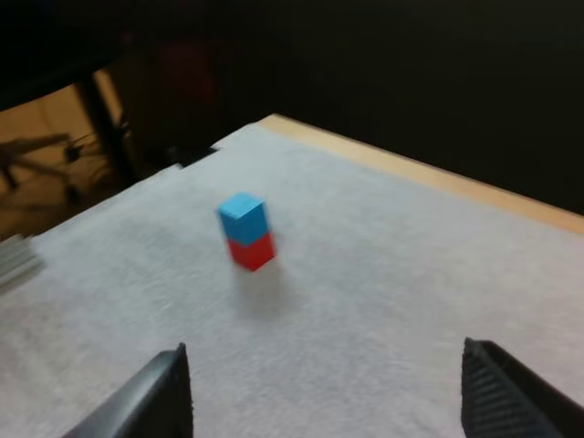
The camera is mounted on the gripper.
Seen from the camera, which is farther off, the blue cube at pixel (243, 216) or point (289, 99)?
Point (289, 99) is deeper.

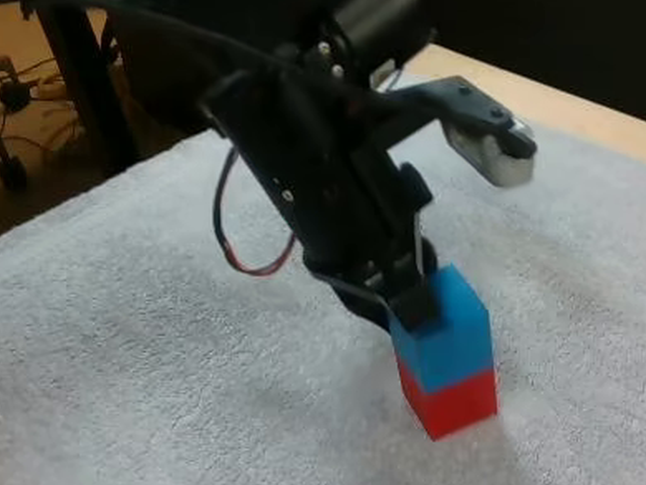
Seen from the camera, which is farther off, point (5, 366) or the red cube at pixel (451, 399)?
Point (5, 366) is deeper.

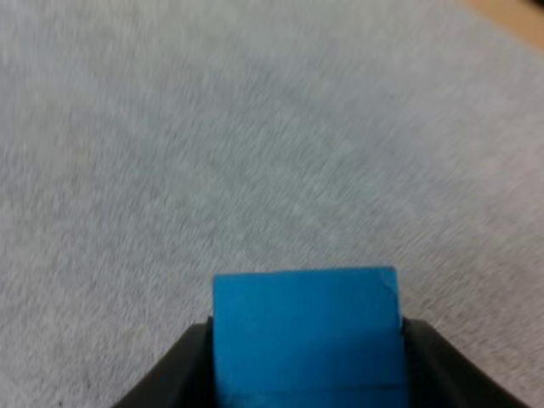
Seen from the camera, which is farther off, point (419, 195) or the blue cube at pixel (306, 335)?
Point (419, 195) is deeper.

